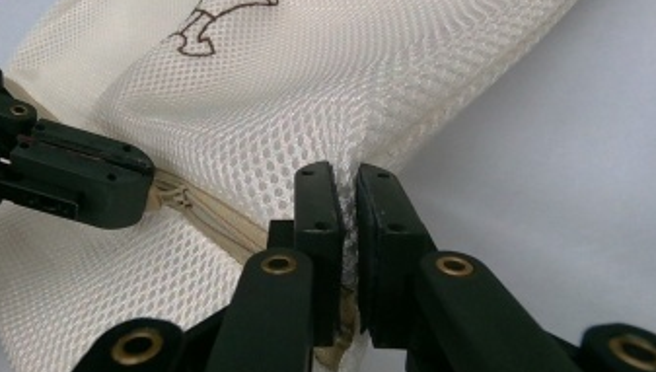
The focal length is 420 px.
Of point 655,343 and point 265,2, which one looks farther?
point 265,2

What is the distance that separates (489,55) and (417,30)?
0.064 m

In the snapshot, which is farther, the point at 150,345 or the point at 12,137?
the point at 12,137

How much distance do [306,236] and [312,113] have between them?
6.8 centimetres

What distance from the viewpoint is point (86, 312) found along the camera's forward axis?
0.504 ft

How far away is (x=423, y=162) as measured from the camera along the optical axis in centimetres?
18.4

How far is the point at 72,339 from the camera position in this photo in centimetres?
14.4

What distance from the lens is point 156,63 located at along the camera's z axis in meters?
0.248

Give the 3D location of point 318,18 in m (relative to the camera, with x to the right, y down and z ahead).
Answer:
(-0.006, -0.100, 0.252)

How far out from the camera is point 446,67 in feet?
0.476

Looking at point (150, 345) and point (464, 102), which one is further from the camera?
point (464, 102)

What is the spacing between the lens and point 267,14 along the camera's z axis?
26.6 centimetres

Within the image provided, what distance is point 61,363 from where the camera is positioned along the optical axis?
0.137m

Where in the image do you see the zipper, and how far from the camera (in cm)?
(226,223), 14.8 cm

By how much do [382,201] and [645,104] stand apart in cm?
14.1

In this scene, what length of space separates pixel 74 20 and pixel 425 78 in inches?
12.63

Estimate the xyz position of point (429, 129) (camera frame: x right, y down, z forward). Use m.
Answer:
(0.035, -0.020, 0.148)

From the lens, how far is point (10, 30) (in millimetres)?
402
